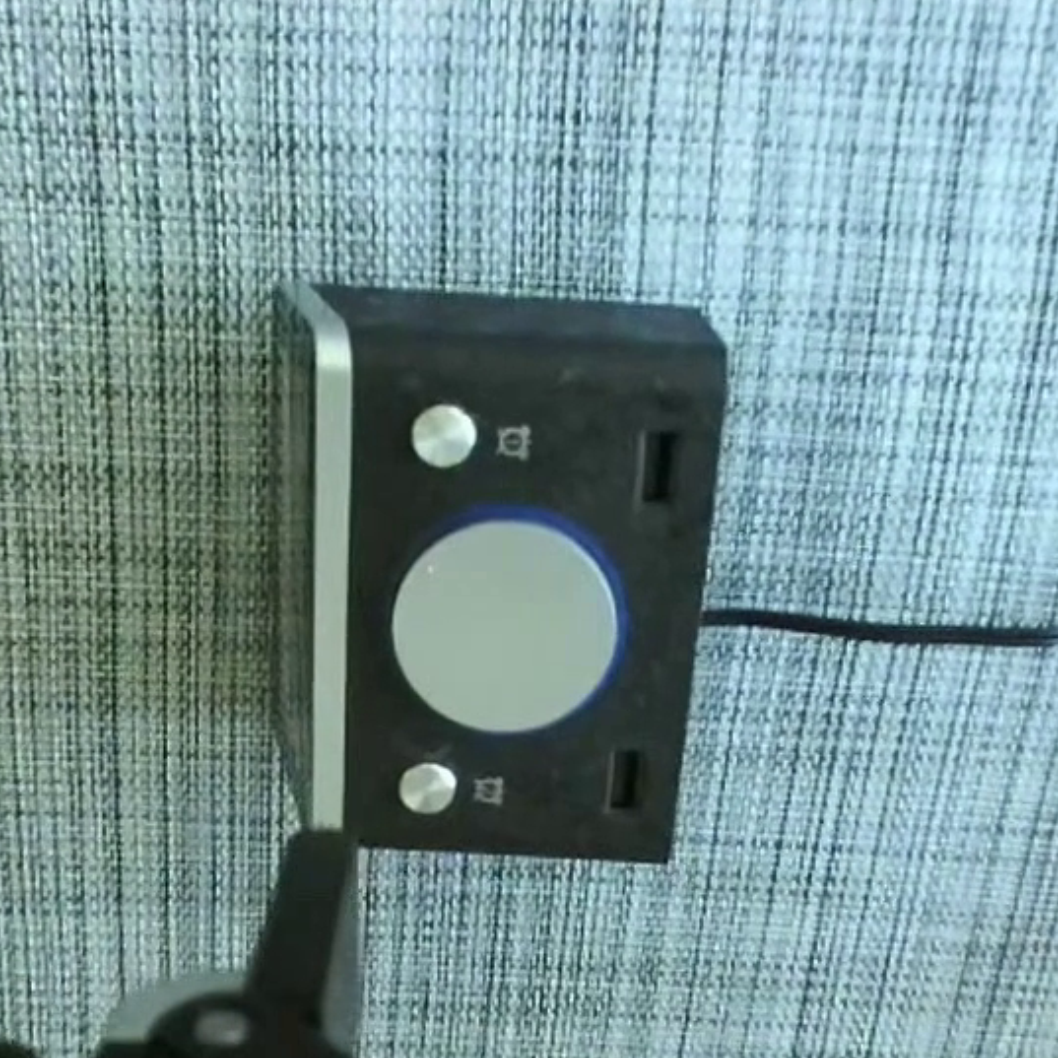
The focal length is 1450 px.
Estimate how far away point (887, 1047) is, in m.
0.37
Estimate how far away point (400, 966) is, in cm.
35.8
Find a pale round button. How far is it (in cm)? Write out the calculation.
Position in the image: (509, 623)
Opposite edges: (391, 626), (621, 626)
Span in pixels = 621 - 391 = 230 px
Real span ~ 4.2 cm
Depth = focal length * real span / span in pixels = 1450 * 4.2 / 230 = 26.5 cm
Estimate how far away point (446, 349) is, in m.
0.25
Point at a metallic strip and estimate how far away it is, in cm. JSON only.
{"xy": [331, 546], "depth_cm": 25.4}
